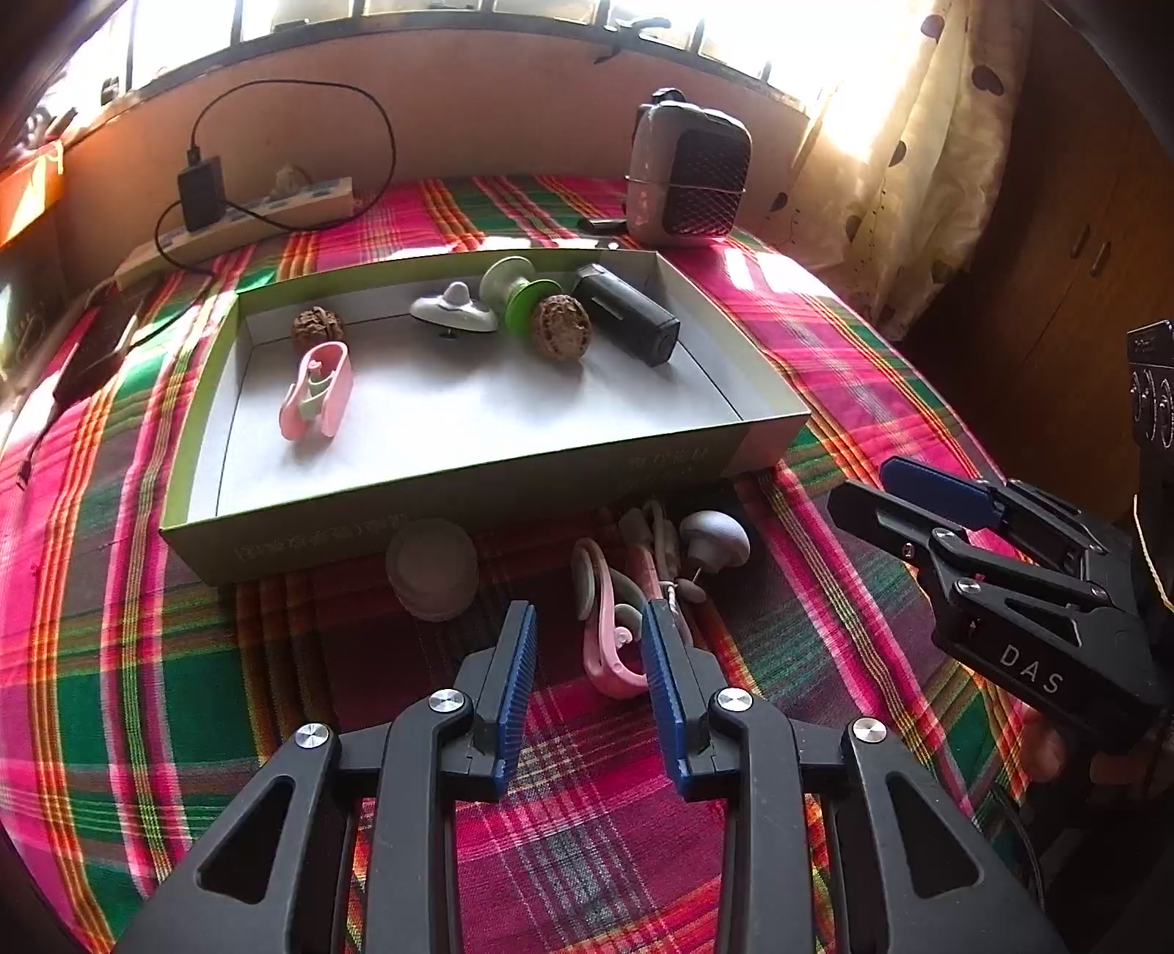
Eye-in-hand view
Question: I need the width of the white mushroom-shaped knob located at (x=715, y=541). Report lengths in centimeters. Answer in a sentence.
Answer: I'd estimate 2.0 cm.

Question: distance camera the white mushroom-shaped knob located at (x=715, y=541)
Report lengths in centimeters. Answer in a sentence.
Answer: That's 14.3 cm.

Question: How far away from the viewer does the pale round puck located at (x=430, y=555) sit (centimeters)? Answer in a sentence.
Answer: The camera is 12.4 cm from the pale round puck located at (x=430, y=555).

